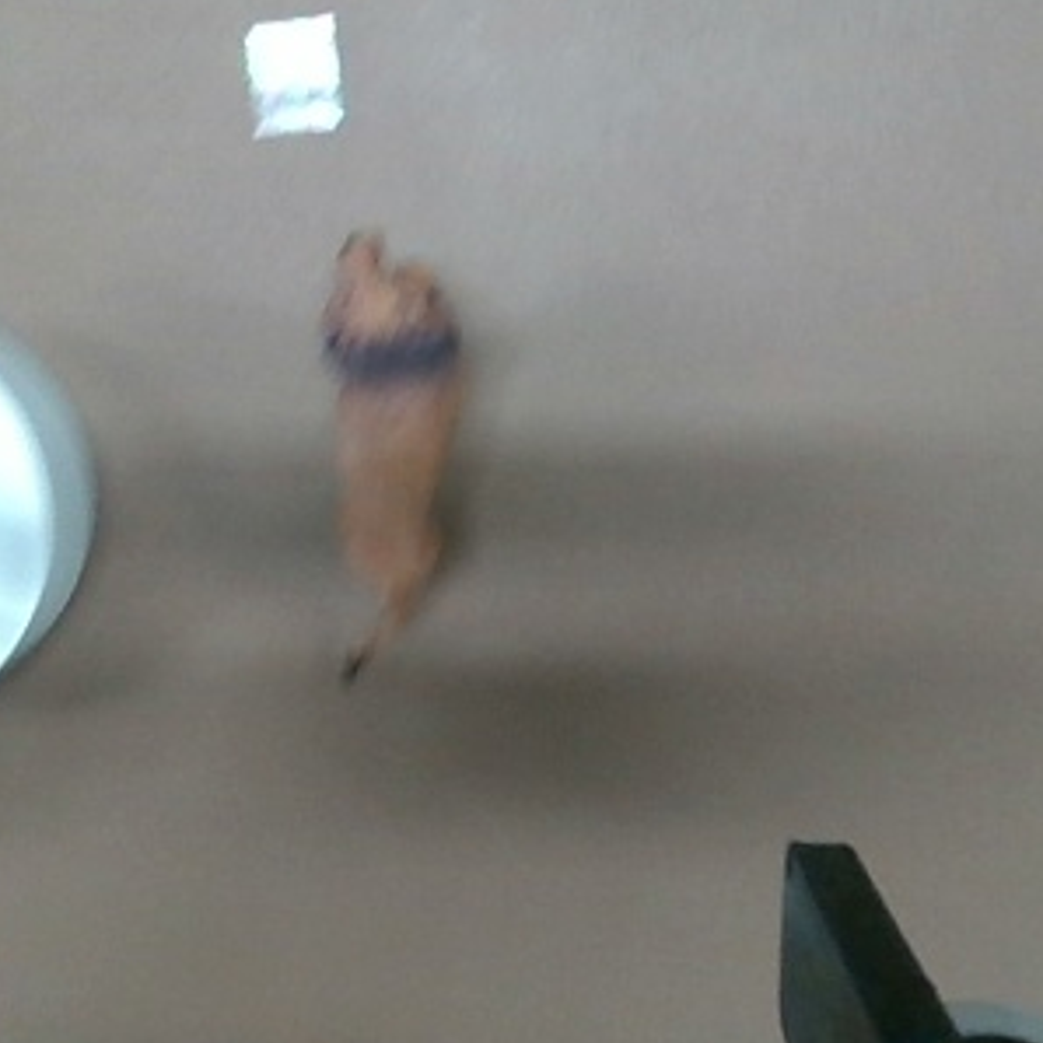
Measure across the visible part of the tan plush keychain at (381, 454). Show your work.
True size ~ 2.9 cm
Opposite edges: (338, 457), (450, 451)
Size in pixels = sqrt((450 - 338)**2 + (457 - 451)**2) = 112 px
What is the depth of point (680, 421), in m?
0.389
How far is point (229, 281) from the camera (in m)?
0.390
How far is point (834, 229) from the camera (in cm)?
38.3
